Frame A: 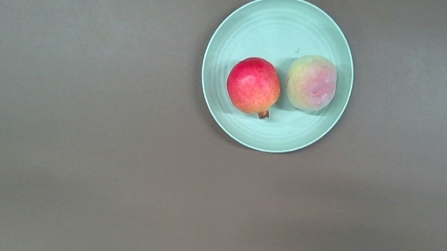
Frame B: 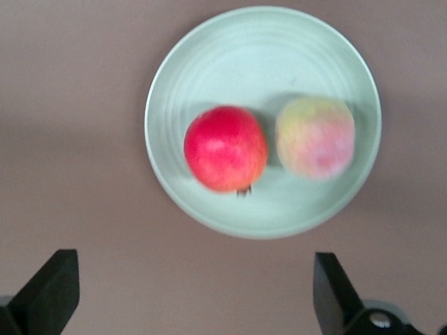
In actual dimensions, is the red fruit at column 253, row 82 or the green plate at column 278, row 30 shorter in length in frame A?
the red fruit

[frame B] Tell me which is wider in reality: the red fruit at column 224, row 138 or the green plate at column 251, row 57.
the green plate

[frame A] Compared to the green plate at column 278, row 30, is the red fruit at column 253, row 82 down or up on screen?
down

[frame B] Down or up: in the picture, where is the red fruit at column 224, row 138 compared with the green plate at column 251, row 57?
down

